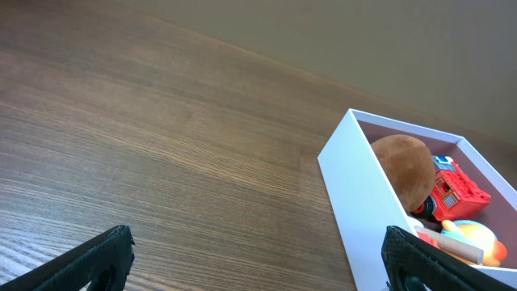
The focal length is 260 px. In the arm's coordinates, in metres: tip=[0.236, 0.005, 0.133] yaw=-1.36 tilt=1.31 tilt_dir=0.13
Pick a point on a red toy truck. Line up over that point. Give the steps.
Red toy truck: at (456, 200)
Going straight down, the gripper lands: below the image
Error right in the image ≈ 0.269 m
Error up in the image ≈ 0.135 m
Image right, in the arm's axes = (cos(yaw), sin(yaw)) = (cos(-1.36), sin(-1.36)) = (0.209, -0.978)
Image up, in the arm's axes = (-sin(yaw), cos(yaw)) = (0.978, 0.209)
Move = error right × image right + error up × image up = 0.269 × (0.209, -0.978) + 0.135 × (0.978, 0.209) = (0.188, -0.235) m
New position = tip + move = (0.236, 0.005) + (0.188, -0.235) = (0.424, -0.230) m
Length of the move = √(0.188² + (-0.235)²) = 0.301 m
Lined up before the move (within 0.02 m)? 0.301 ≥ 0.02, so no
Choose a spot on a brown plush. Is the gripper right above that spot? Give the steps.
Brown plush: at (402, 153)
Going straight down, the gripper lands: below the image
Error right in the image ≈ 0.197 m
Error up in the image ≈ 0.173 m
Image right, in the arm's axes = (cos(yaw), sin(yaw)) = (cos(-1.36), sin(-1.36)) = (0.209, -0.978)
Image up, in the arm's axes = (-sin(yaw), cos(yaw)) = (0.978, 0.209)
Move = error right × image right + error up × image up = 0.197 × (0.209, -0.978) + 0.173 × (0.978, 0.209) = (0.210, -0.157) m
New position = tip + move = (0.236, 0.005) + (0.210, -0.157) = (0.446, -0.152) m
Length of the move = √(0.210² + (-0.157)²) = 0.262 m
Lined up (within 0.02 m)? 0.262 ≥ 0.02, so no
